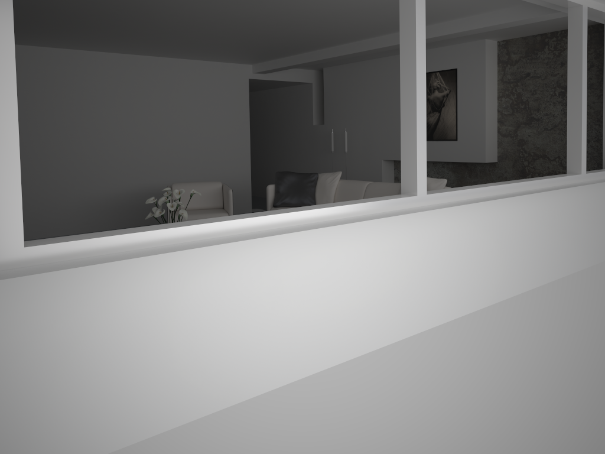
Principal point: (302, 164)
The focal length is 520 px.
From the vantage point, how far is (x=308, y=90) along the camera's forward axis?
9.76 metres

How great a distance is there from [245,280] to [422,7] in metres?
1.66

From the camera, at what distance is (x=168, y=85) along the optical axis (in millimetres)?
7883

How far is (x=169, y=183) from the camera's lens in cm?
793

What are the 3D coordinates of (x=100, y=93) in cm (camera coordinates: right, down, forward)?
(-282, -99, 725)

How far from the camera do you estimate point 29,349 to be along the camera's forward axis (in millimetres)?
1895

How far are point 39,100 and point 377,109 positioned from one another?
492cm

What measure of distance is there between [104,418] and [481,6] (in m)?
4.70

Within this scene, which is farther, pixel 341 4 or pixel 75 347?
pixel 341 4

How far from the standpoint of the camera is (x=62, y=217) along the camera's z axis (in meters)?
6.99

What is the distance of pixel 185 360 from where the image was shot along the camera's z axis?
2.29m

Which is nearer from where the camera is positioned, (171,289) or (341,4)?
(171,289)

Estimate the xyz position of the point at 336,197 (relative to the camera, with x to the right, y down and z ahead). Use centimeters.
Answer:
(42, 41, 650)

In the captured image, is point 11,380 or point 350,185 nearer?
point 11,380

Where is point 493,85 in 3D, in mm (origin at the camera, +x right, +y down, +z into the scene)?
(2559, -1062, 6987)

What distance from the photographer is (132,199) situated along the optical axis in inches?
298

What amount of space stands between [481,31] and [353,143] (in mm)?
3609

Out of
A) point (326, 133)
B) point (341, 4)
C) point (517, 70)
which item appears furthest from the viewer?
point (326, 133)

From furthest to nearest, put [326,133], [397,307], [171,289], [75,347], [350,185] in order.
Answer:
1. [326,133]
2. [350,185]
3. [397,307]
4. [171,289]
5. [75,347]

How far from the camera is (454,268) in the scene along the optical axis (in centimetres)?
351

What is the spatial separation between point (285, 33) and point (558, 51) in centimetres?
337

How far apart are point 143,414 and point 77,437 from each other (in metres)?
0.26

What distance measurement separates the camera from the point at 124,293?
83.0 inches
